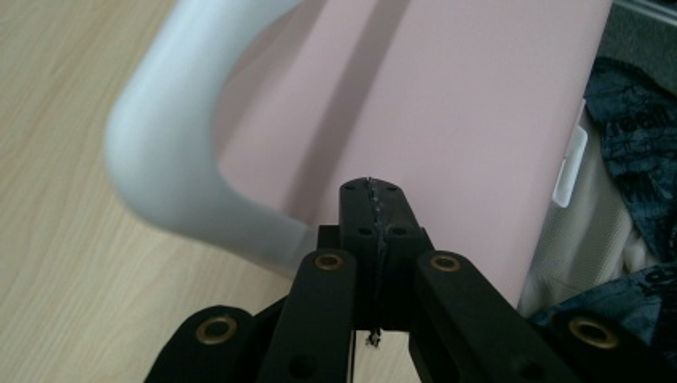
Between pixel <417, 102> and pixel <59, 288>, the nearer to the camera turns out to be pixel <417, 102>.
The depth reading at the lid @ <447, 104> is 189 millimetres.
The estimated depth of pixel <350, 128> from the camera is 189 millimetres.
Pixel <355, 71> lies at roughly 195 millimetres from the camera.
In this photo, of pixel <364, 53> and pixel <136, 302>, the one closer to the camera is pixel <364, 53>.
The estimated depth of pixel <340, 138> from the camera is 188 millimetres.
